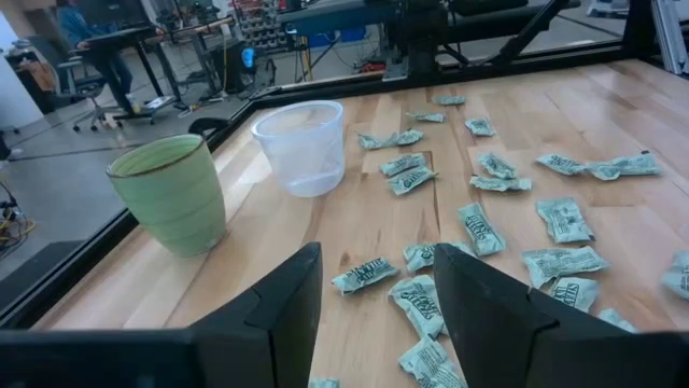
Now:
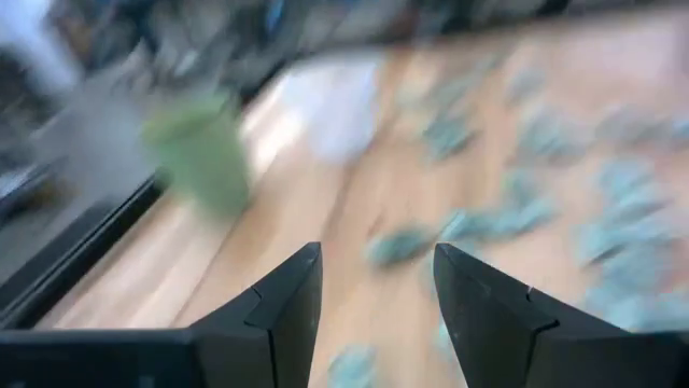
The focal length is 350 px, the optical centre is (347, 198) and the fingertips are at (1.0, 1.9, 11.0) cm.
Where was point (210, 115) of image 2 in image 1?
[184, 152]
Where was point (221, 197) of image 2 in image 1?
[194, 231]
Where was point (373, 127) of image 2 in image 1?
[341, 167]
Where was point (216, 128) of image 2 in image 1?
[193, 163]
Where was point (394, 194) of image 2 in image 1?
[363, 229]
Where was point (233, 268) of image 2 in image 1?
[205, 300]
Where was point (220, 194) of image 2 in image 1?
[193, 228]
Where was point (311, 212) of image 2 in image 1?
[283, 244]
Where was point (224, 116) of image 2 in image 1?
[198, 153]
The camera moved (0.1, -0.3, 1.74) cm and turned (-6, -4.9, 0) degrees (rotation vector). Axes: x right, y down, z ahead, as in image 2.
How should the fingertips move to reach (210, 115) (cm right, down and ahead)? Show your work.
In image 1: (184, 152)
Lens distortion: small
With the camera's turn undone = (184, 152) rotated by (6, 4.9, 0) degrees = (216, 116)
Disparity in x = 216 - 210 = 6 px, too small to triangulate
Depth by eye: about 31.0 cm
Right of the camera: about -12.3 cm
Down from the camera: about -7.3 cm
Offset = (right, down, depth) - fingertips = (-12.3, -7.3, 31.0) - (1.0, 1.9, 11.0) = (-13.3, -9.2, 20.0) cm
Between the fingers? no
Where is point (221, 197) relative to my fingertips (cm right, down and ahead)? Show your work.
In image 1: (194, 231)
Lens distortion: small
With the camera's turn undone = (194, 231) rotated by (6, 4.9, 0) degrees = (229, 194)
Disparity in x = 229 - 221 = 8 px, too small to triangulate
Depth by eye: about 31.9 cm
Right of the camera = (x - centre x) * depth / focal length = (221 - 347) * 31.9 / 350 = -11.5 cm
Down from the camera = (y - centre y) * depth / focal length = (197 - 198) * 31.9 / 350 = -0.1 cm
Offset = (right, down, depth) - fingertips = (-11.5, -0.1, 31.9) - (1.0, 1.9, 11.0) = (-12.5, -2.0, 20.9) cm
Between the fingers? no
